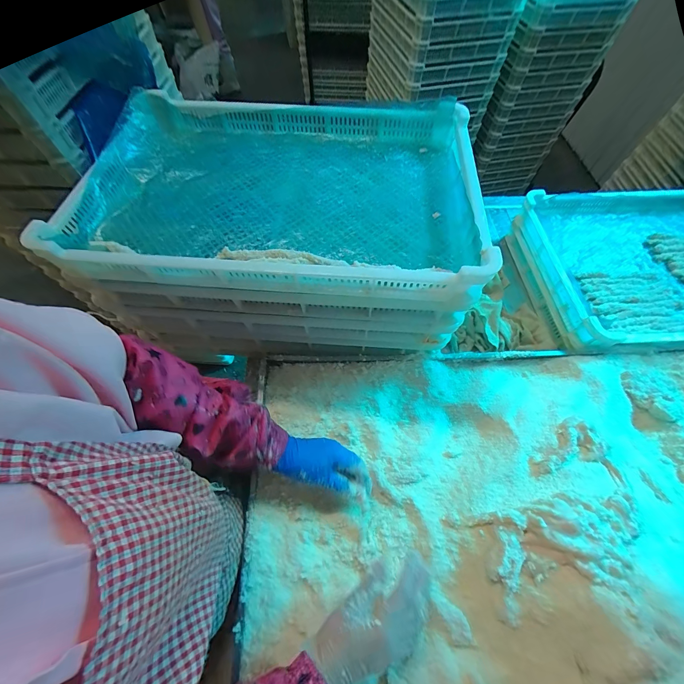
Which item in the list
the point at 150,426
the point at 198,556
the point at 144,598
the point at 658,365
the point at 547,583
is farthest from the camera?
the point at 658,365

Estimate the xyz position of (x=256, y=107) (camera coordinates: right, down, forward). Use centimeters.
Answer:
(-15.6, -42.7, 53.1)

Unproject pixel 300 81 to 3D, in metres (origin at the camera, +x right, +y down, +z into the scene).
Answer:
(-0.313, -1.977, 2.209)

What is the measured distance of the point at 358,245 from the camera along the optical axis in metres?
0.421

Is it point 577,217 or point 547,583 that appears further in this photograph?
point 577,217

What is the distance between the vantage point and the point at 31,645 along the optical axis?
134 mm

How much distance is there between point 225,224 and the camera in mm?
449

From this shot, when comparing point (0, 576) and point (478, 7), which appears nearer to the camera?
point (0, 576)

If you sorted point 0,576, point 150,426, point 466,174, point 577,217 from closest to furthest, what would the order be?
1. point 0,576
2. point 150,426
3. point 466,174
4. point 577,217

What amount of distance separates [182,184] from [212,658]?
725 mm

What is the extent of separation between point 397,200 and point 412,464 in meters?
0.420

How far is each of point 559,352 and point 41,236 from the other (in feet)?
2.636

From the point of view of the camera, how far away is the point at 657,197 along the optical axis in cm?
74.3

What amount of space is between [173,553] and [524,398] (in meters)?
0.520

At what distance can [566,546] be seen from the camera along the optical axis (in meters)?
0.356

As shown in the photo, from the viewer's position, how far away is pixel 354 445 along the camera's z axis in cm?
47.7

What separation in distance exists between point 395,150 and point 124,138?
1.559 feet

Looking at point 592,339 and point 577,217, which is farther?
point 577,217

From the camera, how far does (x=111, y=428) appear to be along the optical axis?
246 millimetres

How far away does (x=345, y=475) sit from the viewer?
0.402 meters

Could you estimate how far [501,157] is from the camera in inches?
60.97

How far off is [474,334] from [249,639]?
0.594 m

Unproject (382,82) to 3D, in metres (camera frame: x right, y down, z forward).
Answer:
(0.208, -1.318, 1.479)
